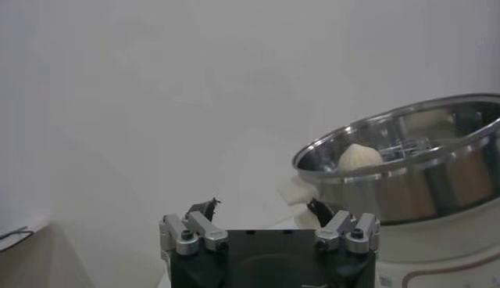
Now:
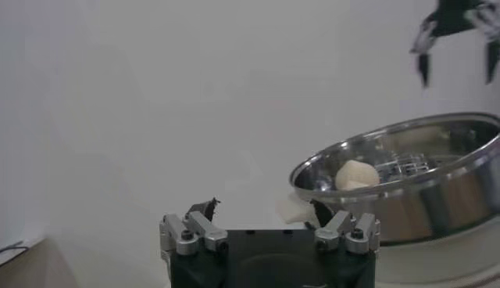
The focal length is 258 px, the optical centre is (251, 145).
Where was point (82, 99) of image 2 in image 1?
[84, 84]
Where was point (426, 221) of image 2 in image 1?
[429, 200]
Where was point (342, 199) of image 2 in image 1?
[345, 179]
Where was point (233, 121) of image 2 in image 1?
[235, 108]
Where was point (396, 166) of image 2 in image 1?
[400, 150]
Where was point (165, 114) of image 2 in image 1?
[167, 100]
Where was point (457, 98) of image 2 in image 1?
[463, 84]
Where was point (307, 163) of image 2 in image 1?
[310, 147]
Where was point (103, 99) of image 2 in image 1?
[105, 84]
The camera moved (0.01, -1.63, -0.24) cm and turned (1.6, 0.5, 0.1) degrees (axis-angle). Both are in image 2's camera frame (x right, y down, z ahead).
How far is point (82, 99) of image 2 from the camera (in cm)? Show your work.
In image 1: (84, 84)
Lens distortion: small
Without the rotation = (84, 84) rotated by (-1.6, -0.5, -0.1) degrees = (82, 92)
Parallax in y = 92 − 99 = -7 px, too small to triangulate
Depth ≈ 63.6 cm
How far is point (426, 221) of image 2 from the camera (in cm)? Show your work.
In image 1: (429, 200)
Lens distortion: small
Without the rotation = (429, 200) rotated by (-1.6, -0.5, -0.1) degrees = (427, 207)
Parallax in y = 207 − 221 = -14 px
Pixels from centre = 207 − 145 = 62 px
Depth = (focal length × move down − pixels from centre × move ahead) ÷ parallax = (258 × (-1.63) − 62 × (-0.24)) ÷ (-14) = (-420.54 − (-14.88)) ÷ (-14) = -405.66 ÷ (-14) = 29.0 cm
